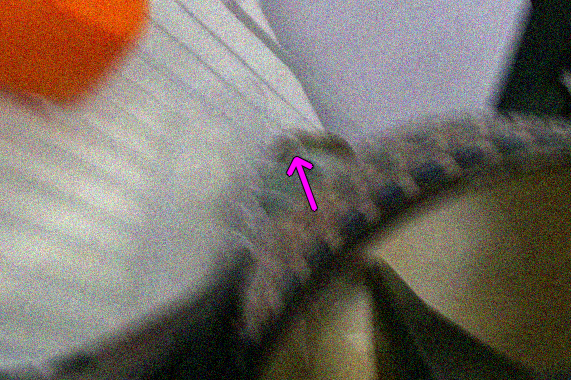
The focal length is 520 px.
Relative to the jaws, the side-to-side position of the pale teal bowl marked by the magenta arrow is 3 centimeters to the left.
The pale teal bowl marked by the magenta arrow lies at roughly 49 centimeters from the camera.
